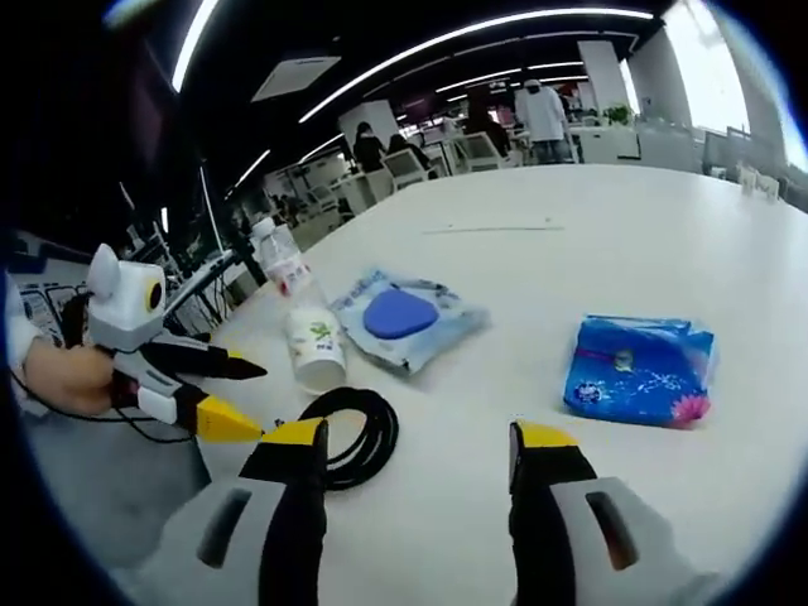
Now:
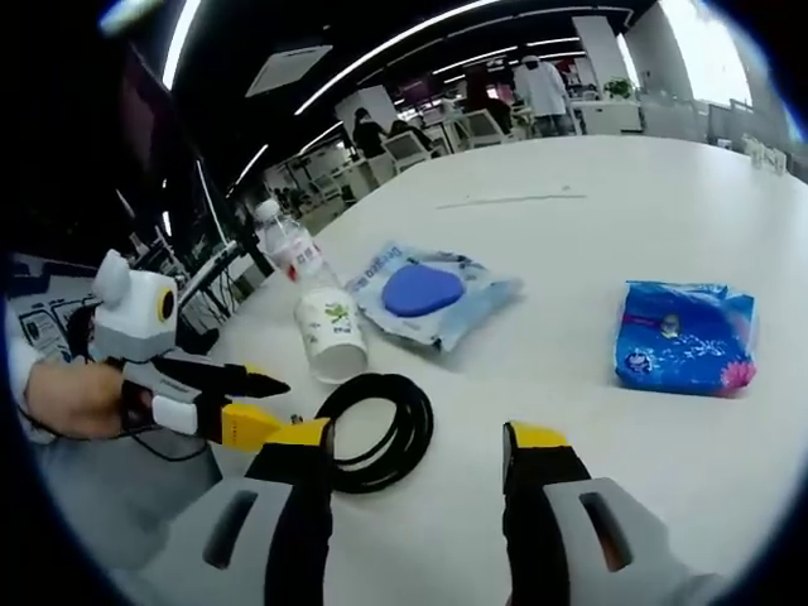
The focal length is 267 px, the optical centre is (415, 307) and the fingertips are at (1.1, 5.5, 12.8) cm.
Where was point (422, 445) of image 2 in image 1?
[386, 455]
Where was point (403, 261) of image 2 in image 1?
[386, 285]
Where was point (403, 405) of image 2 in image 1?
[372, 418]
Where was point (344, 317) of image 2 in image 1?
[326, 335]
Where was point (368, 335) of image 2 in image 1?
[347, 353]
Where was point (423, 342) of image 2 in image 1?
[395, 363]
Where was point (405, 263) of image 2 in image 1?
[388, 287]
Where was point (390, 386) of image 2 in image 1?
[363, 400]
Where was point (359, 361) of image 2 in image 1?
[338, 376]
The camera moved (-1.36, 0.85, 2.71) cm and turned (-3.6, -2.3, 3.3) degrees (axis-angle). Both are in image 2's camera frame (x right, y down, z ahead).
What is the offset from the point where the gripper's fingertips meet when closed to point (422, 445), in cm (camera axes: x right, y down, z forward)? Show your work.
In image 1: (386, 455)
Lens distortion: too large to triangulate
Estimated depth ≈ 16.1 cm
Right of the camera ≈ 0.5 cm
Down from the camera ≈ 9.3 cm
Offset = (right, down, depth) - fingertips = (0.5, 9.3, 16.1) - (1.1, 5.5, 12.8) = (-0.6, 3.8, 3.3) cm
If I closed now, would that point be between the fingertips? no
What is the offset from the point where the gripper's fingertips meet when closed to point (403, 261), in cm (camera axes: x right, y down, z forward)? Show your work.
In image 1: (386, 285)
Lens distortion: small
With the camera's turn undone = (386, 285) rotated by (3.6, 2.3, -3.3) degrees = (395, 270)
Parallax in y = 270 - 261 = 9 px, too small to triangulate
Estimated depth ≈ 35.9 cm
Right of the camera = (x - centre x) * depth / focal length = (403 - 415) * 35.9 / 267 = -1.6 cm
Down from the camera = (y - centre y) * depth / focal length = (261 - 307) * 35.9 / 267 = -6.2 cm
Offset = (right, down, depth) - fingertips = (-1.6, -6.2, 35.9) - (1.1, 5.5, 12.8) = (-2.7, -11.7, 23.1) cm
If I closed now, would that point be between the fingertips? no
